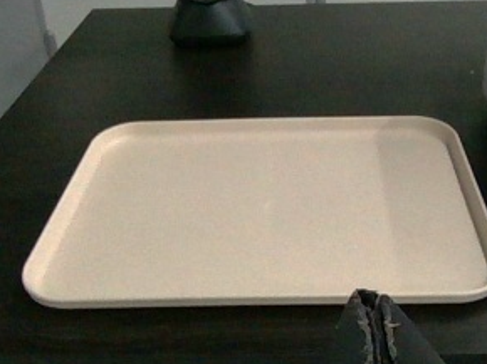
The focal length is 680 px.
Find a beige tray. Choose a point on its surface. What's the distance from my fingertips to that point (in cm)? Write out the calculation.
Where the fingertips would meet: at (367, 310), depth: about 10.0 cm
Beige tray: at (289, 210), depth: about 48.9 cm
Forward = object depth - fingertip depth = 48.9 - 10.0 = 38.9 cm
Right of the fingertips: about -2.2 cm
Down from the fingertips: about 1.6 cm
Straight-line distance = sqrt(forward^2 + right^2 + down^2) = sqrt(38.9^2 + (-2.2)^2 + 1.6^2) = 39.0 cm
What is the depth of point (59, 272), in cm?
43.5
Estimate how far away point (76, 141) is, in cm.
58.7
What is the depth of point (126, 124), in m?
0.58
